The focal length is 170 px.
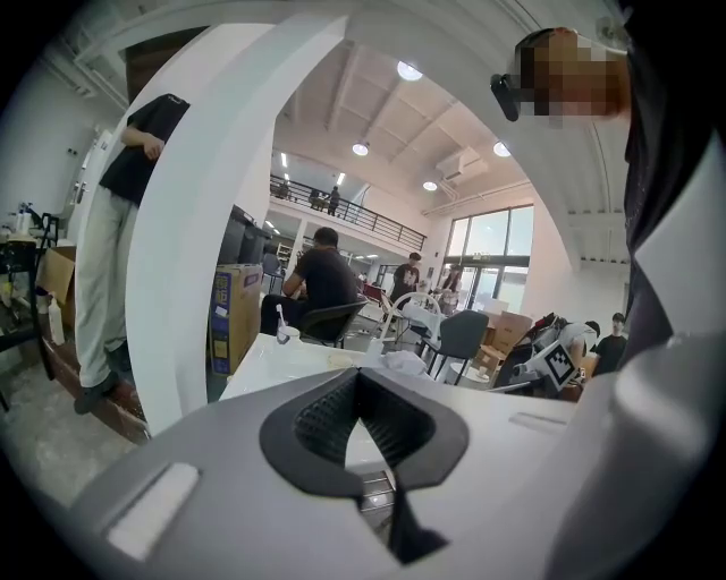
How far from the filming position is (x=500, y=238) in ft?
14.680

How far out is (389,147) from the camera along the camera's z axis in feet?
16.559

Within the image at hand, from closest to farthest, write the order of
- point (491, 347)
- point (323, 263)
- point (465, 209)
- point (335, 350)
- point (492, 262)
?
point (335, 350), point (323, 263), point (491, 347), point (492, 262), point (465, 209)

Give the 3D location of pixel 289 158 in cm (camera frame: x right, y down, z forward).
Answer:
(-248.5, -453.6, 492.7)

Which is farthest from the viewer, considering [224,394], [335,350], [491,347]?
[491,347]

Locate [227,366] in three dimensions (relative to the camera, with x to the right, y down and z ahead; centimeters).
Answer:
(-79.4, 47.7, 81.5)

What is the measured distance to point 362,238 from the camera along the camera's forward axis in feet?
21.267

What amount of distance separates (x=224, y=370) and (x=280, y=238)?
611.4 centimetres

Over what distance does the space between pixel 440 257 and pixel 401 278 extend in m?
4.297

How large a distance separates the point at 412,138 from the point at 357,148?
6.081 ft

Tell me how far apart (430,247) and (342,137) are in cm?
553.6

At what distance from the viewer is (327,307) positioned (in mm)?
986

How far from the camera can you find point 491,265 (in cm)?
463.4

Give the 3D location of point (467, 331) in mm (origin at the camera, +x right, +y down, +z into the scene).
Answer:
(878, 367, 1249)

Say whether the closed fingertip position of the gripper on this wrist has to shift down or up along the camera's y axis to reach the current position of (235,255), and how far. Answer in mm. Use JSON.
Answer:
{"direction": "up", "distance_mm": 277}

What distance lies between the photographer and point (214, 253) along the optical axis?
513mm

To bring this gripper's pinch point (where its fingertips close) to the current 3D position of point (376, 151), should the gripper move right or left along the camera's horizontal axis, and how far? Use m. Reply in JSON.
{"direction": "right", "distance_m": 0.546}

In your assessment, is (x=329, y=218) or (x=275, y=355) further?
(x=329, y=218)

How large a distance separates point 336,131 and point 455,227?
5.804 metres

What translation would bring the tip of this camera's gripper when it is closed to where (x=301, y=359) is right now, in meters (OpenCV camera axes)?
(-0.212, 0.197, 0.434)

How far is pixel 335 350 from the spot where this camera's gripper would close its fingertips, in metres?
0.612

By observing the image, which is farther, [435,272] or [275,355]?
[435,272]

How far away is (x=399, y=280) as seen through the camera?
3231mm

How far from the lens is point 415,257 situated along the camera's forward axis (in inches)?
129.06

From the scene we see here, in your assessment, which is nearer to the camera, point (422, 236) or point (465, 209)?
point (465, 209)

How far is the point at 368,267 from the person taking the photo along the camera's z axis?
704.2 centimetres

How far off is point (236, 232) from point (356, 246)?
5.934 metres
